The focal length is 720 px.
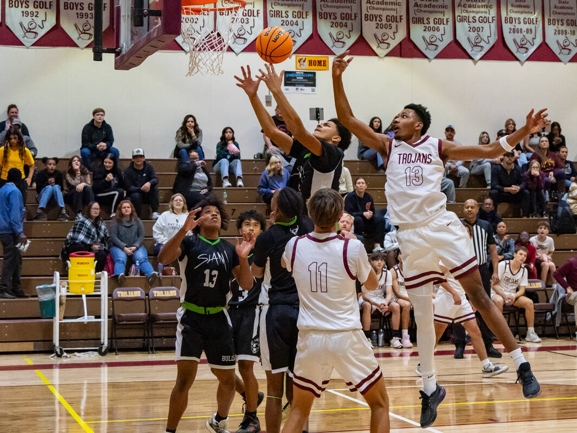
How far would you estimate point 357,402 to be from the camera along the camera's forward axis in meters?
6.79

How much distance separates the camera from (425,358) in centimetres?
499

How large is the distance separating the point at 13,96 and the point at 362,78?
25.5 ft

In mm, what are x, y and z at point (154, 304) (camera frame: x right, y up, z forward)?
(-2050, -1357, 11143)

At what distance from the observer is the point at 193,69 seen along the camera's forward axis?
10.2 metres

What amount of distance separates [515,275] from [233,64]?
8105 millimetres

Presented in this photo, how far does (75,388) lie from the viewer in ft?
24.9

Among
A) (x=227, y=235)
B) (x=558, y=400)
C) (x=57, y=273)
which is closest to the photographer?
(x=558, y=400)

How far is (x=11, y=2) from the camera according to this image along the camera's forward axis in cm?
1514

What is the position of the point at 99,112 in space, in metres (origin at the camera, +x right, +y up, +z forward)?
(-3.71, 2.04, 14.22)

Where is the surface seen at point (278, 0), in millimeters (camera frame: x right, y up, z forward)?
(-219, 4855, 16331)

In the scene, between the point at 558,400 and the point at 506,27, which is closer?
the point at 558,400

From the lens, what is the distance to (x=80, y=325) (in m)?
10.9

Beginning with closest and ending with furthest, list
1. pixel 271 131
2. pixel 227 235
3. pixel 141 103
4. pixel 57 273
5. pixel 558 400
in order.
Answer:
pixel 271 131 < pixel 558 400 < pixel 57 273 < pixel 227 235 < pixel 141 103

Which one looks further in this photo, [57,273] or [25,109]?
[25,109]

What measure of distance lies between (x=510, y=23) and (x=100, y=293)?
39.7 ft

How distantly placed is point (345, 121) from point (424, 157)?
60cm

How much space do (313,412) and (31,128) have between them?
1140 centimetres

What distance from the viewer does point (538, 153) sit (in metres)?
15.4

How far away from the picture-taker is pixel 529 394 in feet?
15.4

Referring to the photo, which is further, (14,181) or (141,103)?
(141,103)

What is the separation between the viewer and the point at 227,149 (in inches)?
566

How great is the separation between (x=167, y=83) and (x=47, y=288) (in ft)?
23.1
